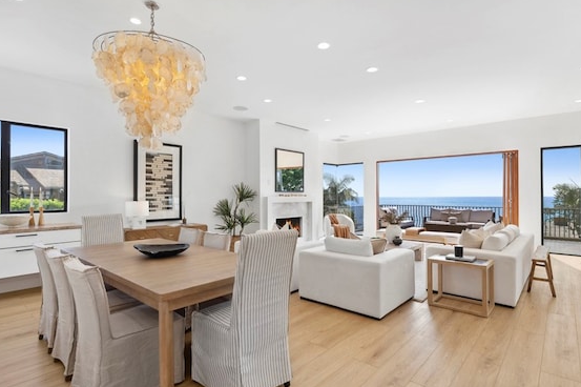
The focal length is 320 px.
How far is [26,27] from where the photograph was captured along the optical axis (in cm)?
313

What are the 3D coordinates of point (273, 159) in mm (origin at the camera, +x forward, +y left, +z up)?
(7113, 369, 755)

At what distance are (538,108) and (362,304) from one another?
18.1ft

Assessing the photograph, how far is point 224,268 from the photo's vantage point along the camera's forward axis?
7.46 ft

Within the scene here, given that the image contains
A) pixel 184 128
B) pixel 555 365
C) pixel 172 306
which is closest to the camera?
pixel 172 306

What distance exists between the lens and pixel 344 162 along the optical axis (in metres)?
9.78

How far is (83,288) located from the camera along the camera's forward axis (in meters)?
1.85

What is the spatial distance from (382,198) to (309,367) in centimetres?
1060

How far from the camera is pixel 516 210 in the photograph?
6954 mm

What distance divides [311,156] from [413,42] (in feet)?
16.2

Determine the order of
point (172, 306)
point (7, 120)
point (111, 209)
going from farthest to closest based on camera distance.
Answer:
point (111, 209) → point (7, 120) → point (172, 306)

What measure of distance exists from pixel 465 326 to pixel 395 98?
3.60 m

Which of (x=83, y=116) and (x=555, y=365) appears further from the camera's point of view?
(x=83, y=116)

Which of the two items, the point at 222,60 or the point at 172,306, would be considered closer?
the point at 172,306

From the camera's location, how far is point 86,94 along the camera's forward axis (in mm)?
4854

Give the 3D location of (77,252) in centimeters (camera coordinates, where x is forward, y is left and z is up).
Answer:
(292, 192, -54)

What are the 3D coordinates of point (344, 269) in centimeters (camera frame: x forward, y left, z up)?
(351, -59, -83)

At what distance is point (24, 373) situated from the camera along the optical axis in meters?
2.36

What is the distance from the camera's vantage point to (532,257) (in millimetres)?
4312

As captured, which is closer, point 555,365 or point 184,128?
point 555,365

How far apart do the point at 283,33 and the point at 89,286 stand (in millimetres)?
2749

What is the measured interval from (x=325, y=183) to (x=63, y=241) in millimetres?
6774

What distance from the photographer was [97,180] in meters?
4.91
